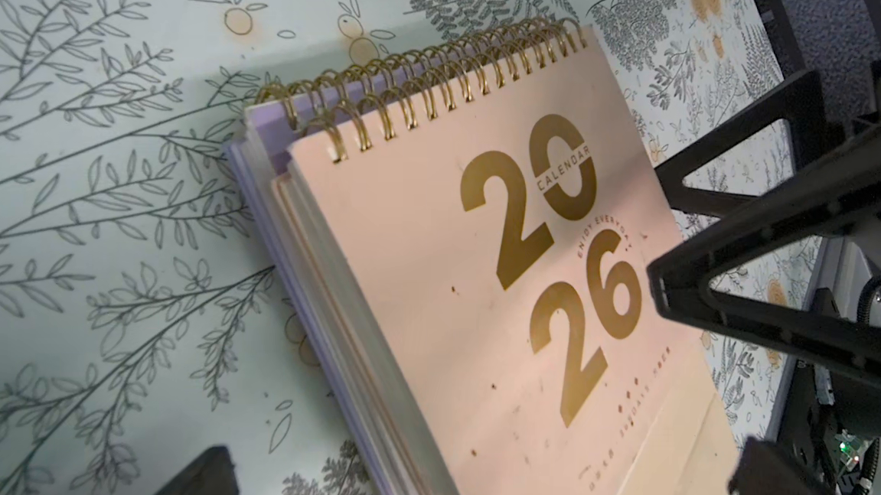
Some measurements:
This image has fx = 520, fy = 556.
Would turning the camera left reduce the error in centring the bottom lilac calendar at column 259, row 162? yes
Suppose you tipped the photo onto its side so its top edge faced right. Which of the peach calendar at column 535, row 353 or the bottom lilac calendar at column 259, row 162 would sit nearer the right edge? the bottom lilac calendar
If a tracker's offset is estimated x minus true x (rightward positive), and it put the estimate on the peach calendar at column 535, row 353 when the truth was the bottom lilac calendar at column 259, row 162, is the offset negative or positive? positive
